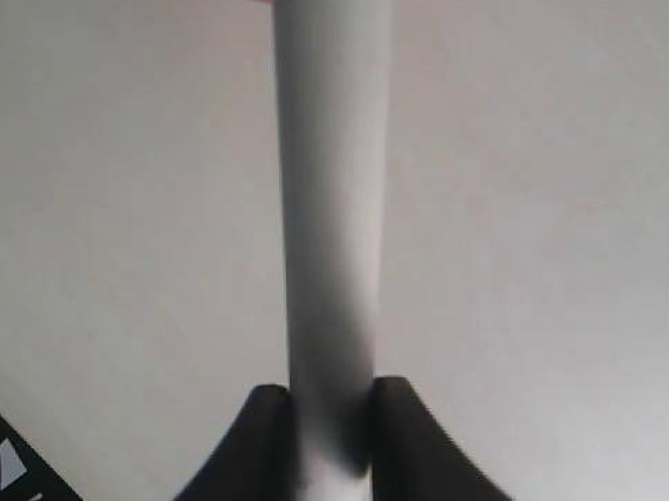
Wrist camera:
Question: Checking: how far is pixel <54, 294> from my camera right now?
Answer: 26.0cm

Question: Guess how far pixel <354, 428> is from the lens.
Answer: 11.3cm

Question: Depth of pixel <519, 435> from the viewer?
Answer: 28.1cm

